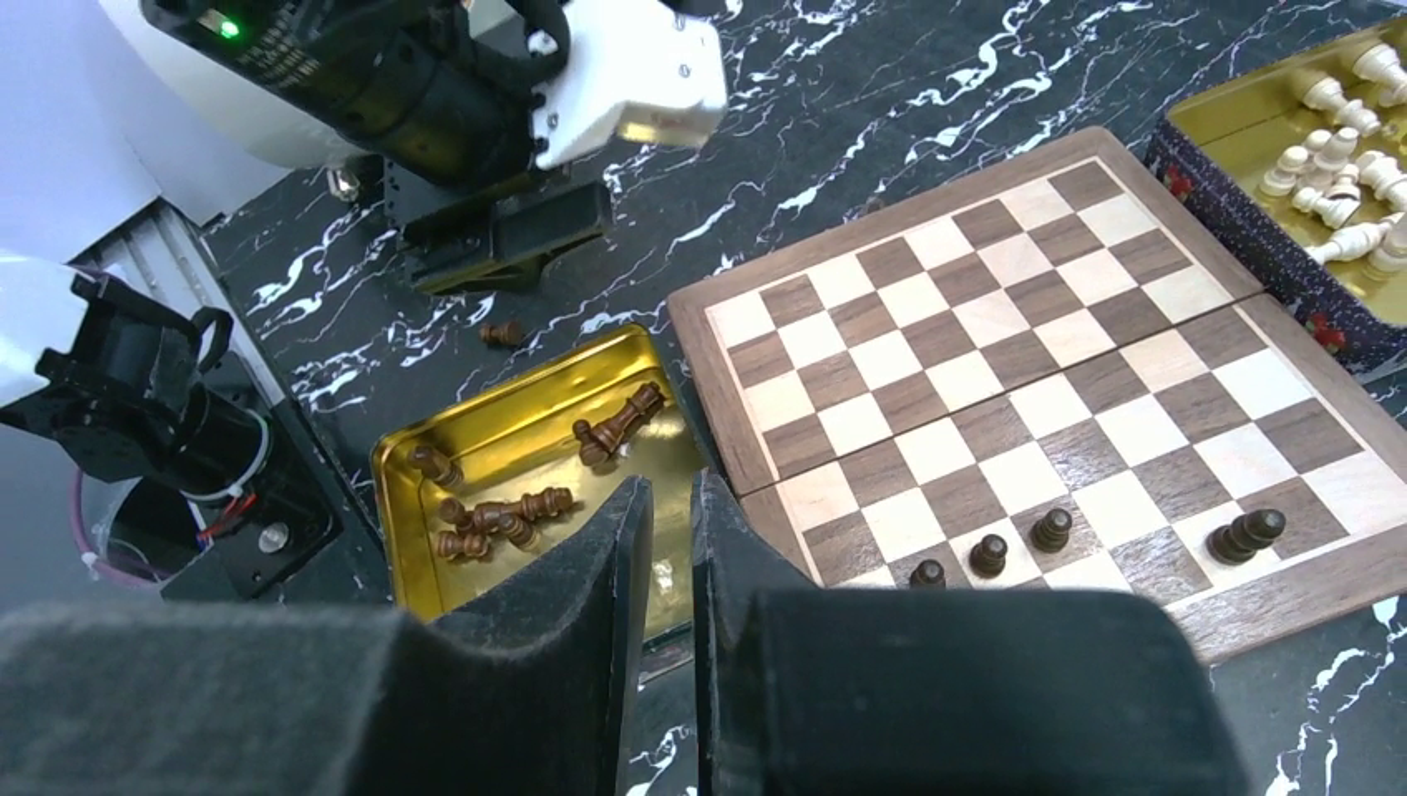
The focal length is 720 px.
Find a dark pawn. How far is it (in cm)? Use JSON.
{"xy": [1253, 531], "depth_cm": 28.0}
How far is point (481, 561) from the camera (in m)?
0.40
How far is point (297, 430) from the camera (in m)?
0.49
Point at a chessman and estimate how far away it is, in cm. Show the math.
Position in the image: (603, 438)
Edges: (581, 446), (662, 401)
Apparent span = √((662 - 581)² + (446 - 401)²) = 93 px
True span ≈ 5.4 cm
Distance from the camera = focal length · true span / apparent span = 720 · 5.4 / 93 = 41.8 cm
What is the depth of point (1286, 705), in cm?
29.8
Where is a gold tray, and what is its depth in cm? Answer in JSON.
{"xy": [505, 431], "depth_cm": 43.3}
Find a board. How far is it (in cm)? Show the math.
Position in the image: (1042, 261)
Edges: (700, 397), (1182, 207)
Apparent span = √((1182 - 700)² + (397 - 207)²) = 518 px
True span ≈ 28.6 cm
Distance from the camera = focal length · true span / apparent span = 720 · 28.6 / 518 = 39.8 cm
